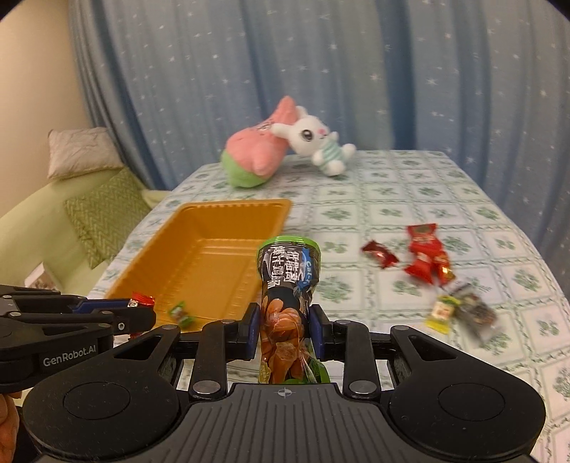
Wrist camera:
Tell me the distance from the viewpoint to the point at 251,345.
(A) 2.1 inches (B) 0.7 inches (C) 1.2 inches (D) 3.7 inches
D
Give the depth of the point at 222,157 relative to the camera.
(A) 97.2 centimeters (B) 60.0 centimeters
B
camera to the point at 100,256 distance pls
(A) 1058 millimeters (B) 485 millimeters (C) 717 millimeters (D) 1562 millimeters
A
